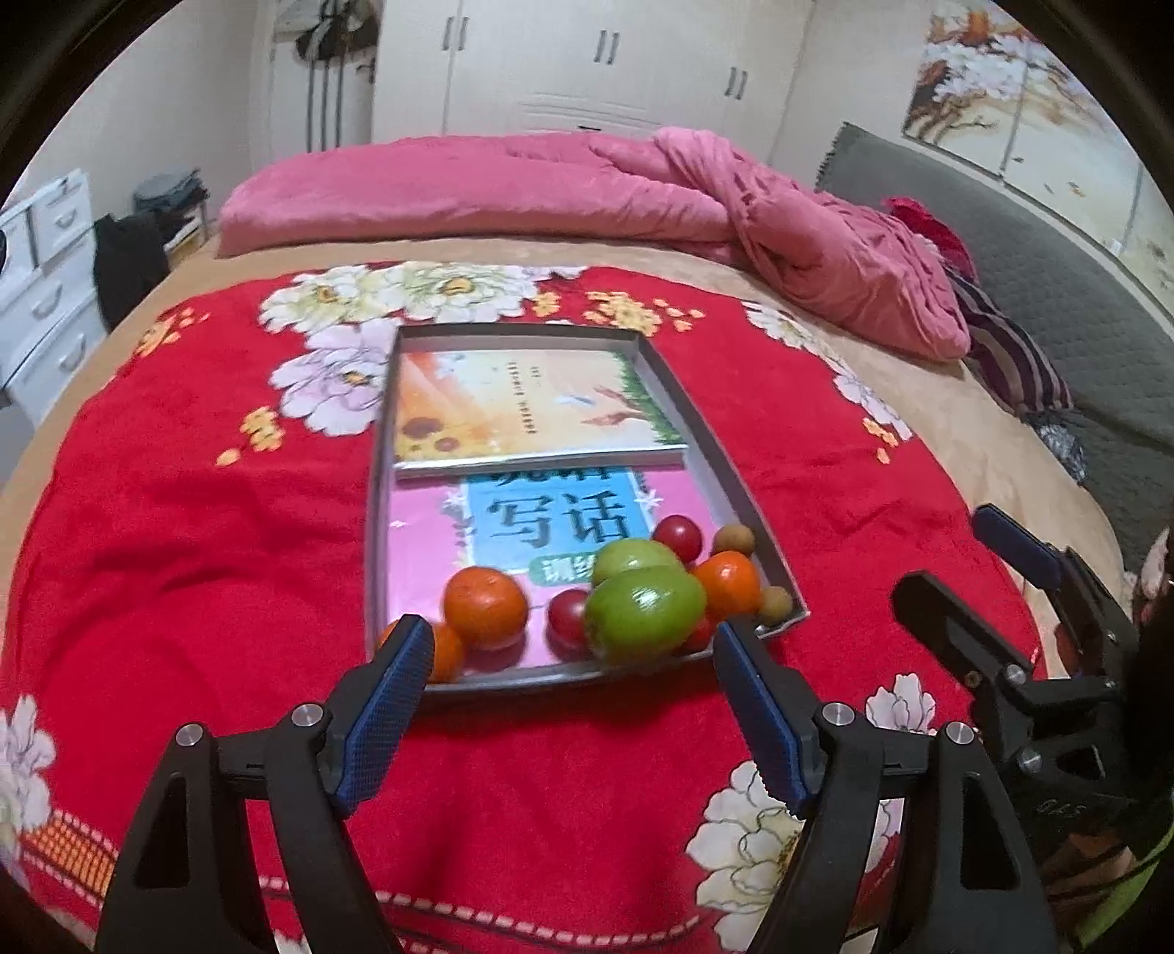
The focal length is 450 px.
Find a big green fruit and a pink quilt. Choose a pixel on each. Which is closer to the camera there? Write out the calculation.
Big green fruit: at (642, 614), depth ≈ 18.2 cm
Pink quilt: at (682, 190), depth ≈ 68.0 cm
Depths: 18.2 < 68.0
Answer: big green fruit
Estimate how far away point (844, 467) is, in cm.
35.7
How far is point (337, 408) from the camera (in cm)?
29.8
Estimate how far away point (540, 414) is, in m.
0.325
